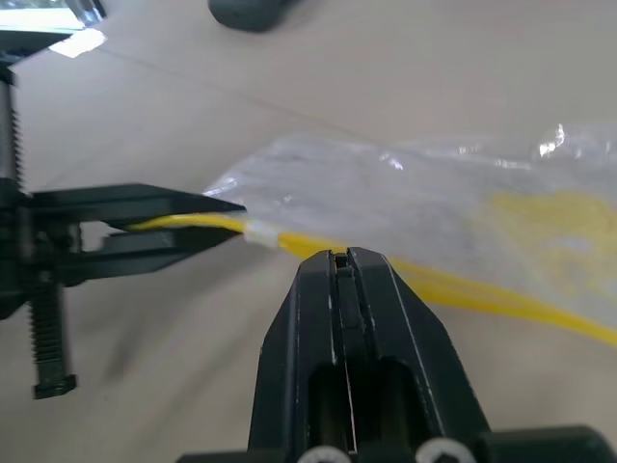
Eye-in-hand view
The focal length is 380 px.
Operator: The spot at (193, 308) — depth?
Robot: The depth is 19.3 cm.
Operator: Identify whichever of the spot at (395, 324) and the spot at (237, 85) lies farther from the camera.
Robot: My answer is the spot at (237, 85).
Operator: please estimate depth for the spot at (69, 243)
Robot: It's about 15.7 cm away.
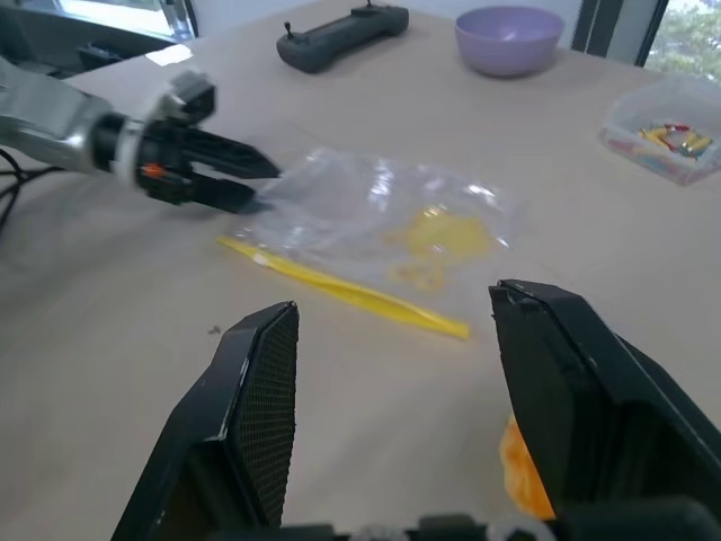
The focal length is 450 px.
Operator: The snack @ (518, 467) — depth?
Robot: The depth is 19.3 cm.
Operator: Identify whichever of the spot at (89, 309) and the spot at (390, 112) lies farther from the camera.
Robot: My answer is the spot at (390, 112).
Operator: please estimate depth for the spot at (478, 133)
Robot: It's about 47.7 cm away.
